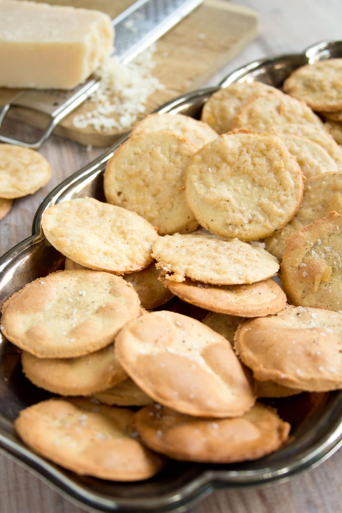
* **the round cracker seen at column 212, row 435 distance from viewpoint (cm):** 24.6
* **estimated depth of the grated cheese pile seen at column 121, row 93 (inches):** 16.7
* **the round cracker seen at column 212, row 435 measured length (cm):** 5.2
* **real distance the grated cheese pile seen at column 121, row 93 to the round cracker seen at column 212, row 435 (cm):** 24.2
